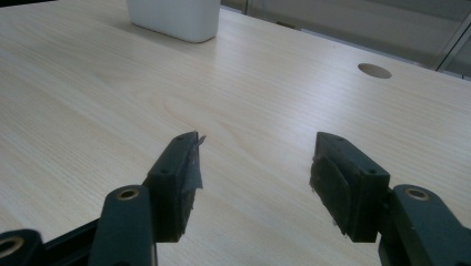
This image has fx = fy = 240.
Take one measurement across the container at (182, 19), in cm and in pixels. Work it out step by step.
Physical span ≈ 14.2 cm
Edges: (131, 21), (218, 21)
Span in pixels = 218 - 131 = 87 px
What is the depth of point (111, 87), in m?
0.254
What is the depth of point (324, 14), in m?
1.456
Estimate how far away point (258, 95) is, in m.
0.271
